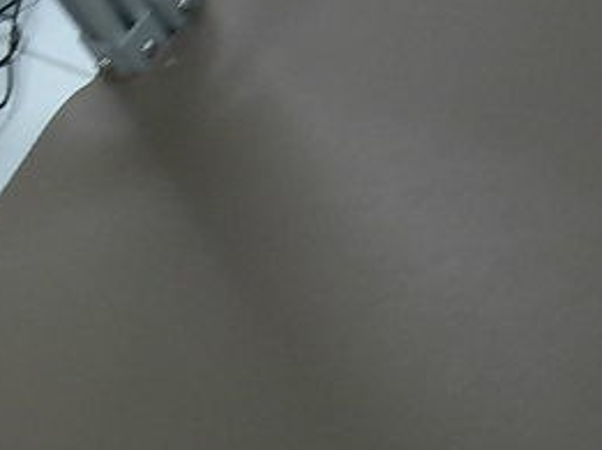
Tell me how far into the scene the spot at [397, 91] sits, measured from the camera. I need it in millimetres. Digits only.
502
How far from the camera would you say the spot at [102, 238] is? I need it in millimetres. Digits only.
515
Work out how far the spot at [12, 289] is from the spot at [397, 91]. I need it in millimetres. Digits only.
207
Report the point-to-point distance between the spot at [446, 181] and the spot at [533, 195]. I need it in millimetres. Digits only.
39
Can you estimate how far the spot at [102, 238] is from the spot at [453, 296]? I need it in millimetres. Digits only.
179
